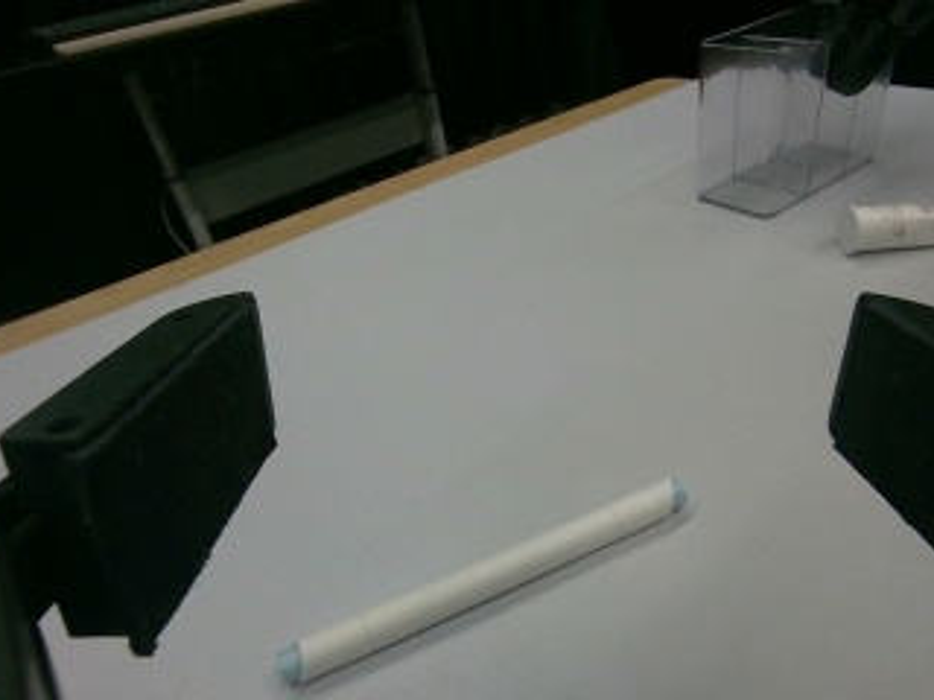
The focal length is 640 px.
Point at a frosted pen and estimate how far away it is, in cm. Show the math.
Position in the image: (392, 619)
Edges: (282, 670), (685, 491)
Span in the image = √((685 − 282)² + (670 − 491)²) = 441 px
Real span ≈ 14.6 cm
Depth = focal length × real span / span in the image = 640 × 14.6 / 441 = 21.2 cm
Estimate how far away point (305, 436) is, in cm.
29.8
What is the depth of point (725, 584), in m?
0.21
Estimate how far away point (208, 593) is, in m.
0.23
